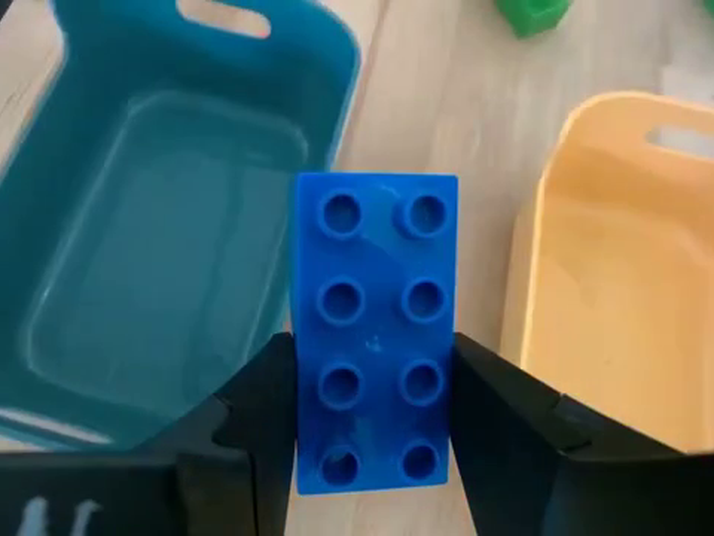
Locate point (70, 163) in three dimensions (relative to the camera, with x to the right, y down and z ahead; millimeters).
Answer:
(-149, -55, 238)

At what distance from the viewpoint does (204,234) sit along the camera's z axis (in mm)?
253

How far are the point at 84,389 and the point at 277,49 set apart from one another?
192mm

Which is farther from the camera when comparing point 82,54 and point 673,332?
point 673,332

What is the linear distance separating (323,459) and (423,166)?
0.723ft

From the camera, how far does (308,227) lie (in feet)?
0.296

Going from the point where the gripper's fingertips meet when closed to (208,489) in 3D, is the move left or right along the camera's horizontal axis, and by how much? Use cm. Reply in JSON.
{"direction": "left", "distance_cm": 1.6}

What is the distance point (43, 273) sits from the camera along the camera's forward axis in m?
0.230

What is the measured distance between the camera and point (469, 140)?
0.960ft

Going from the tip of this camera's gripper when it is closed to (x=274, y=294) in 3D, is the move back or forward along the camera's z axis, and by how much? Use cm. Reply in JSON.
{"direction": "forward", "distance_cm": 13.8}

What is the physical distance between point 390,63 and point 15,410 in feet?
0.901

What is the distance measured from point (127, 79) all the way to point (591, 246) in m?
0.275

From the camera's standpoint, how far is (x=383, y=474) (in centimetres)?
9.5

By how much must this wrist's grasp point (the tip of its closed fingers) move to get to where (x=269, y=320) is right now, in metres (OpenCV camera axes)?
(-0.047, 0.008, 0.133)

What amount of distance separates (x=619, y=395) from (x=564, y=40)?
0.745 feet

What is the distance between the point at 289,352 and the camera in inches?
3.62

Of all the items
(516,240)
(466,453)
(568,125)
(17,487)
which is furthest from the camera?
(516,240)

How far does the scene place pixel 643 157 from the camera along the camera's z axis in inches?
9.66

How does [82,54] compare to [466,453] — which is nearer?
[466,453]

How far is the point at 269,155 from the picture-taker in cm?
27.2

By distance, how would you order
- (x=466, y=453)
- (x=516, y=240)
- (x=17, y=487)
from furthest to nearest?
(x=516, y=240) → (x=466, y=453) → (x=17, y=487)

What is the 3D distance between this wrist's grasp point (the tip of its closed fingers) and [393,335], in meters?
0.018

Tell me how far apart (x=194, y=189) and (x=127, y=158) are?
0.142 ft

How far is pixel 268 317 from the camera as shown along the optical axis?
9.55 inches

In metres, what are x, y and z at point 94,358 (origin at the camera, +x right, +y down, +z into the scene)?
(-0.130, 0.044, 0.226)

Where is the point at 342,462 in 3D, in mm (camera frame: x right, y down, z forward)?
(-3, 38, 94)
